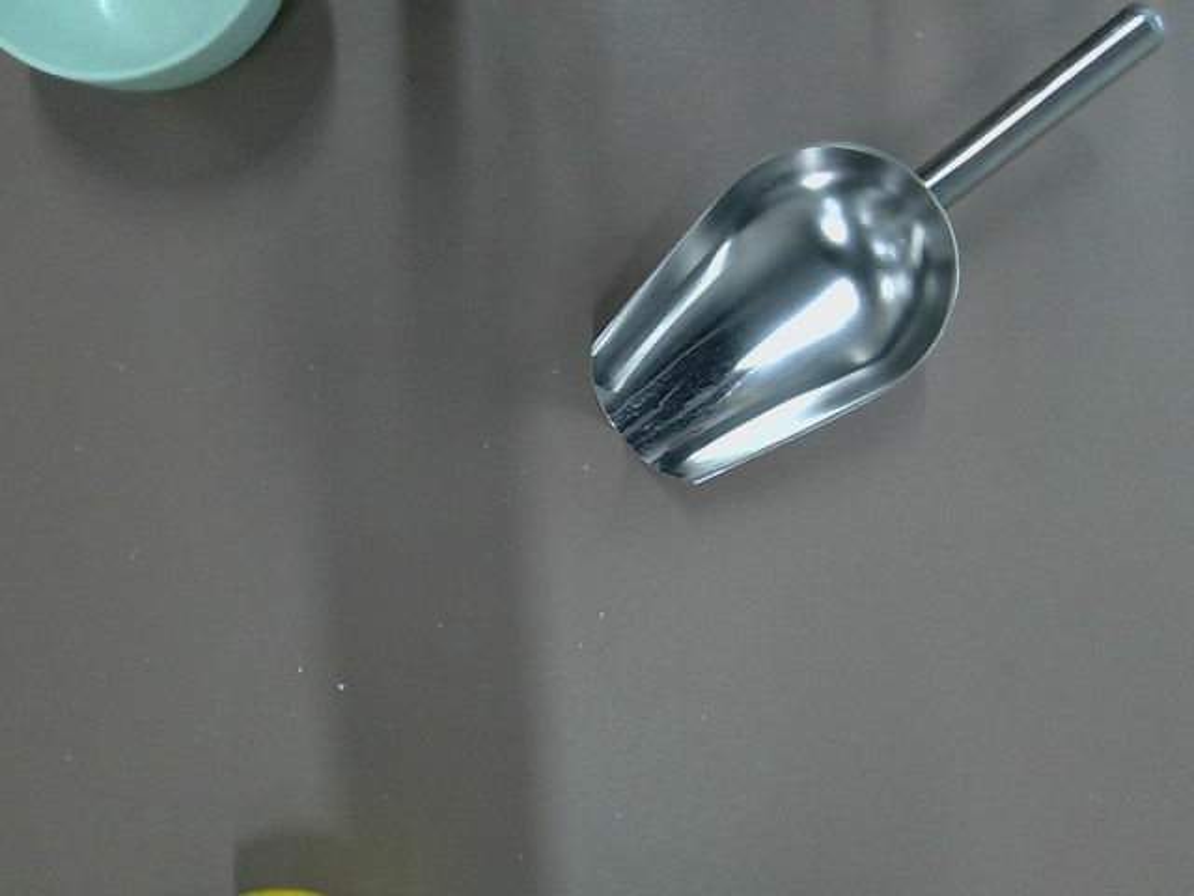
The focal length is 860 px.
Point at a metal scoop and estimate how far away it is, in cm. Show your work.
Pixel: (784, 310)
Endpoints: (845, 144), (939, 333)
Span in pixels = √((939 - 845)² + (333 - 144)²) = 211 px
Actual span ≈ 7.9 cm
Distance = focal length × actual span / span in pixels = 860 × 7.9 / 211 = 32.2 cm
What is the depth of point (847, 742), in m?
0.371
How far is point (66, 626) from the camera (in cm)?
38.3
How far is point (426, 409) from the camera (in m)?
0.372
